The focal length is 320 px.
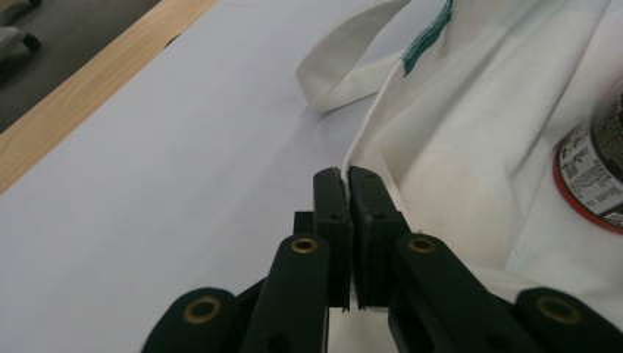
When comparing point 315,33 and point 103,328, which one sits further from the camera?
point 315,33

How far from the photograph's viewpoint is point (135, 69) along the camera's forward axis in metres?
0.298

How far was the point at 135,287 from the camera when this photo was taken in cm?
18.5

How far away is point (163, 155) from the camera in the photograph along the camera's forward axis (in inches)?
8.81

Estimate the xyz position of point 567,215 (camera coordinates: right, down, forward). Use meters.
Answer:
(0.129, 0.020, 0.160)

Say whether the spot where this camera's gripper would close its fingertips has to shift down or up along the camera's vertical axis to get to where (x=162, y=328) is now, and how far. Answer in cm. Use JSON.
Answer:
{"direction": "down", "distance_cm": 1.8}

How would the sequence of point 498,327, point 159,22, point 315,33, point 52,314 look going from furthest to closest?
point 159,22 → point 315,33 → point 52,314 → point 498,327

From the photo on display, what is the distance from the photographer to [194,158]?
21.8 cm

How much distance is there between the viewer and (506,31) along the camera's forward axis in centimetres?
16.8

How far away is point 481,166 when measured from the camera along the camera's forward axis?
128mm

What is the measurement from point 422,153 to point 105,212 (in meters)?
0.203

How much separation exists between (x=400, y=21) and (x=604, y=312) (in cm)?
21.1

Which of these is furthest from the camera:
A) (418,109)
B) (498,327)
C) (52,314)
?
(52,314)

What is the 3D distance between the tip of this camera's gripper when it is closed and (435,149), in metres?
0.059

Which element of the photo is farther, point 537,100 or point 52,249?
point 52,249

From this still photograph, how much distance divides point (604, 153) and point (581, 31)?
6.2 cm

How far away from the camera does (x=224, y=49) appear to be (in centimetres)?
26.1

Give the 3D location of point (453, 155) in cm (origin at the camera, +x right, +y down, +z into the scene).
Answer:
(6.1, -0.9, 13.7)

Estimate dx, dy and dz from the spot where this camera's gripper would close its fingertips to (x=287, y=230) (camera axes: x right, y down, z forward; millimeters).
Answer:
(-24, 24, 70)

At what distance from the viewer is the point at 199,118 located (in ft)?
0.763

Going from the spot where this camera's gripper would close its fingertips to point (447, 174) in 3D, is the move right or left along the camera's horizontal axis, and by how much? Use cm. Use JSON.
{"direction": "right", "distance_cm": 4.7}

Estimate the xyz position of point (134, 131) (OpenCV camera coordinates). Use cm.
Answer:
(-13.4, -3.4, 23.9)

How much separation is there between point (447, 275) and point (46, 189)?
0.276 meters

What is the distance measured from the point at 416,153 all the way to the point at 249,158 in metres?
0.108

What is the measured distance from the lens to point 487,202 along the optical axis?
0.407 feet

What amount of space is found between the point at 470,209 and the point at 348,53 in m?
0.098
